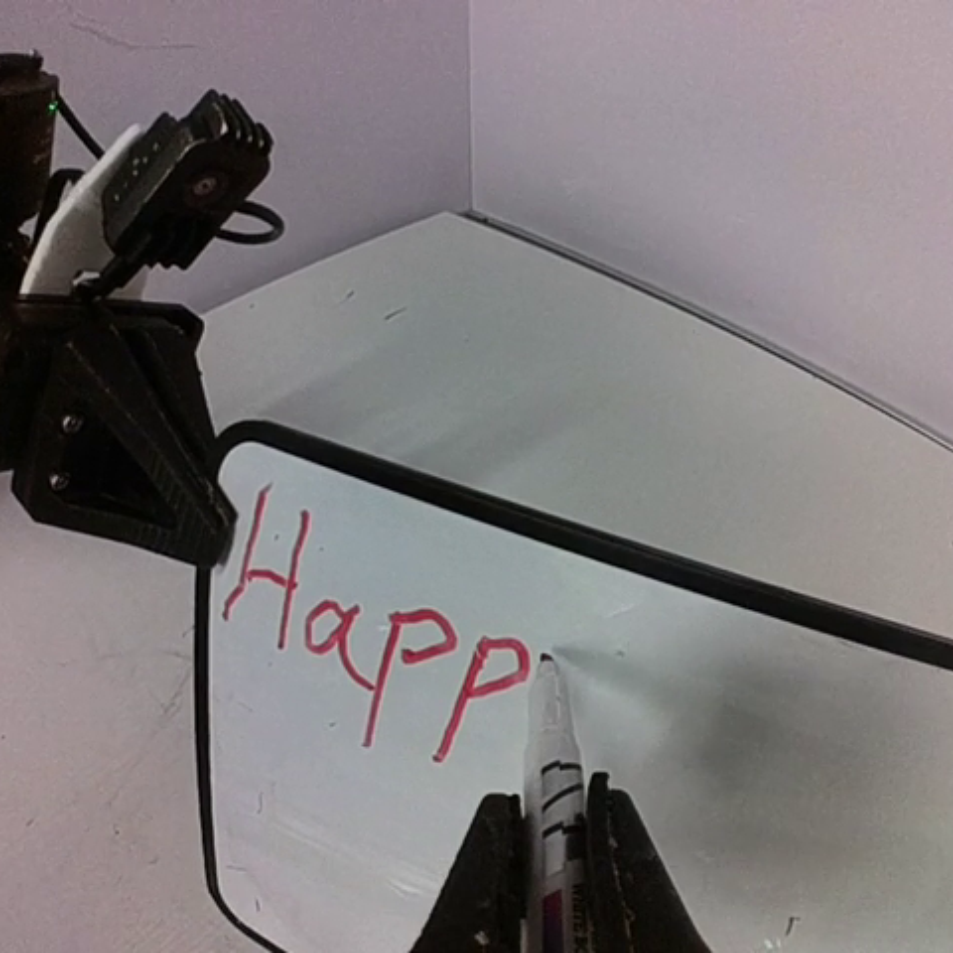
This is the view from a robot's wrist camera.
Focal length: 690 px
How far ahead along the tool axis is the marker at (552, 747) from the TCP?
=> 1.7 cm
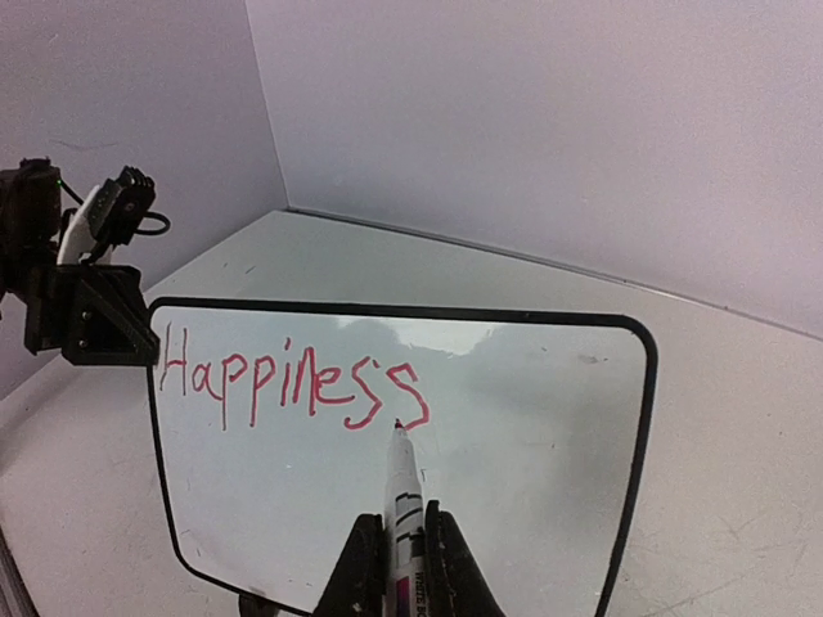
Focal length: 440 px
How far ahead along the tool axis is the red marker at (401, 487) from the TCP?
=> 1.2 cm
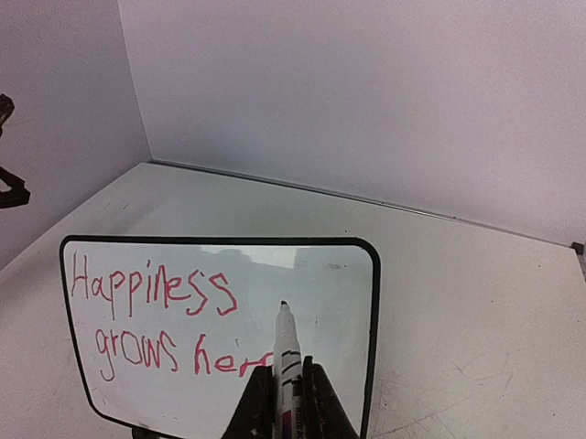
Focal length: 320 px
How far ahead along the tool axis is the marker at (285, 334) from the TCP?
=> 2.3 cm
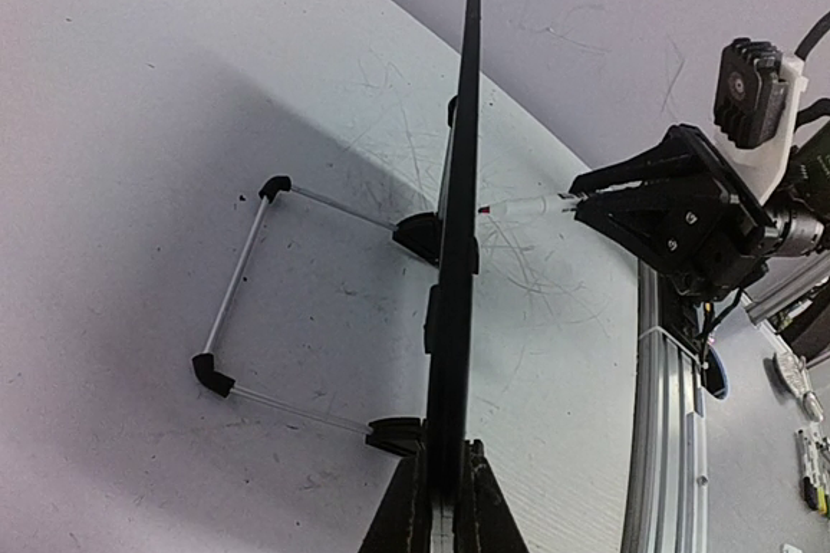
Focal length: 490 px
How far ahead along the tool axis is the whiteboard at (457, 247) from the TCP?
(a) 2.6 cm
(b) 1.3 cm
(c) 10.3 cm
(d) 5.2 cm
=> b
